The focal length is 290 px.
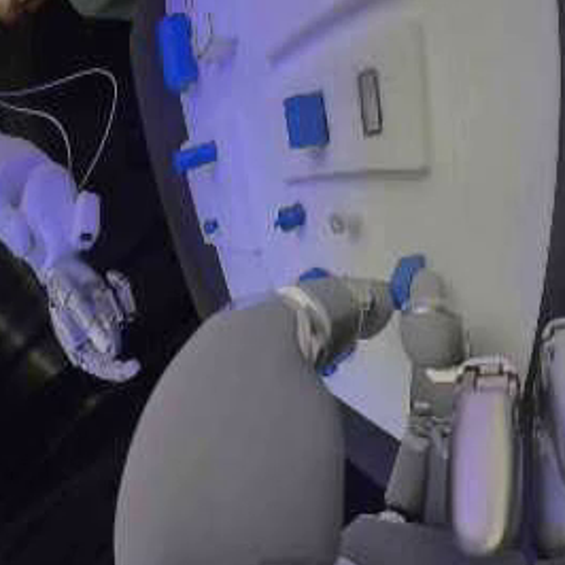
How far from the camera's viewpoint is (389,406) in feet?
0.634

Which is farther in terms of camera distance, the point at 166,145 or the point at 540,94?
the point at 166,145

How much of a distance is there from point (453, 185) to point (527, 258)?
39 mm

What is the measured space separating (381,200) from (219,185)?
196mm

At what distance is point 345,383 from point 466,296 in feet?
0.459

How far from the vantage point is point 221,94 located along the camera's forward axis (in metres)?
0.248

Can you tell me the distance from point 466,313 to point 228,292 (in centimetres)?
36.3

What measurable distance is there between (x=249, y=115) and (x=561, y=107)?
0.201 meters

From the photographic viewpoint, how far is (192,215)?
473 mm

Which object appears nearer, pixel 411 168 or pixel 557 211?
pixel 557 211

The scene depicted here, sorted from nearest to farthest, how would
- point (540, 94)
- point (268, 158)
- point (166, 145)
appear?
1. point (540, 94)
2. point (268, 158)
3. point (166, 145)

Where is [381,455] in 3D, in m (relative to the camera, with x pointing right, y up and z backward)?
(0.088, -0.129, -0.236)

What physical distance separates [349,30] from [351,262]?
0.350ft

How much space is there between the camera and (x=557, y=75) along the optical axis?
5.8 cm

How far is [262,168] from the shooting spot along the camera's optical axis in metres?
0.229

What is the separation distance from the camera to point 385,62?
0.108m

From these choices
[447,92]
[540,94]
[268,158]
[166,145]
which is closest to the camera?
[540,94]

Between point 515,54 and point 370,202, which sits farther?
point 370,202

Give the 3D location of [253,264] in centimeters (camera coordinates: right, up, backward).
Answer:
(-3.0, 1.6, -31.2)

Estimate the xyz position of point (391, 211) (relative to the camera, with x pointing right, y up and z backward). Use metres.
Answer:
(0.054, 0.030, -0.139)

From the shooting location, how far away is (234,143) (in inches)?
9.75

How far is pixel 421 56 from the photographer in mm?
97

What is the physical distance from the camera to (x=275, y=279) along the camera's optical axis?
0.924 feet
